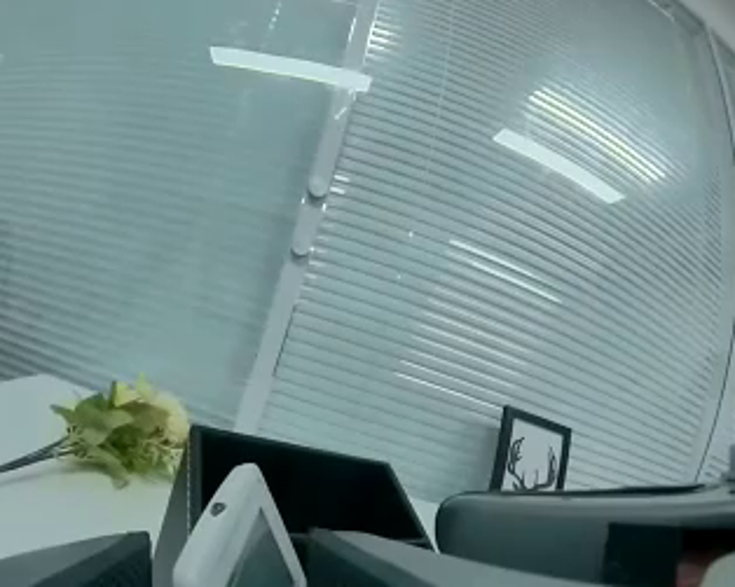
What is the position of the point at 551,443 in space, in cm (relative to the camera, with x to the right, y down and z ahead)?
(33.5, 24.3, 60.3)

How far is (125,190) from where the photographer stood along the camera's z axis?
0.507 m

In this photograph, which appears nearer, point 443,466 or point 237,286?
point 237,286

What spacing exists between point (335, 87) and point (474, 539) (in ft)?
2.165

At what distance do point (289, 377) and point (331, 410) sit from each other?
8.8 centimetres

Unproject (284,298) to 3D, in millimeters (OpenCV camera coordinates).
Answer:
(-124, 6, 535)

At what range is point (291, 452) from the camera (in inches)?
7.04

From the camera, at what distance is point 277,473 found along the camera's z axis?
175 mm

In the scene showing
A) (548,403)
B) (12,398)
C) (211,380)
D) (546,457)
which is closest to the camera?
(12,398)

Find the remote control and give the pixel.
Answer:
(246, 571)

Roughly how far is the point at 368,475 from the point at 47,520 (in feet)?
0.815

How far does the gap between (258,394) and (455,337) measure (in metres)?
0.337

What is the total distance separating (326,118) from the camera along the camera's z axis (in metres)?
0.591

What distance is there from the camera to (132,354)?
19.05 inches

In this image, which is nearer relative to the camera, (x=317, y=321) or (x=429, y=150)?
(x=317, y=321)

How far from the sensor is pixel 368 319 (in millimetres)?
584

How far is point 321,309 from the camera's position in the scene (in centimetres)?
56.6

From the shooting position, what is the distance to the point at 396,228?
610mm
